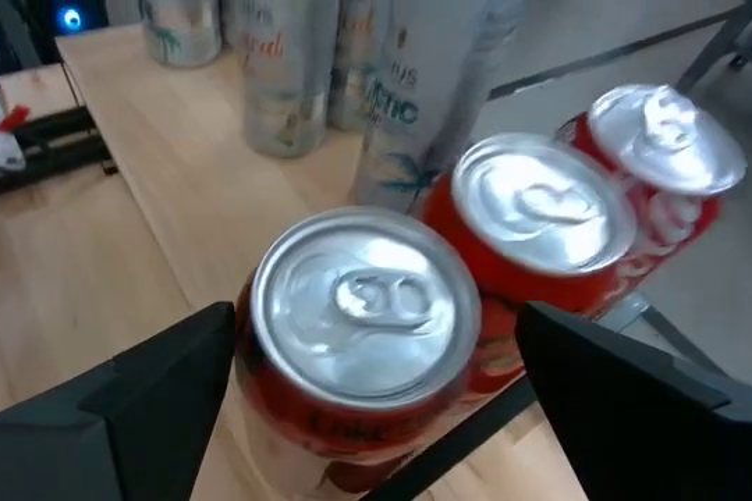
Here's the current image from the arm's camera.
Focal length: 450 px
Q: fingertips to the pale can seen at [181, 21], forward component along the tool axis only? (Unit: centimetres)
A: 26.2
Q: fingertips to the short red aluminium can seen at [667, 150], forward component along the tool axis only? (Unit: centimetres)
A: 6.0
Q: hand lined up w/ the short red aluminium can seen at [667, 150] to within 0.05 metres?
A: No
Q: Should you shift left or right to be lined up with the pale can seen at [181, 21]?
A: left
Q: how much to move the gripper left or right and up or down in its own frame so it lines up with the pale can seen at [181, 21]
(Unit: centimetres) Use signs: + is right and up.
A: [-12.7, 9.3]
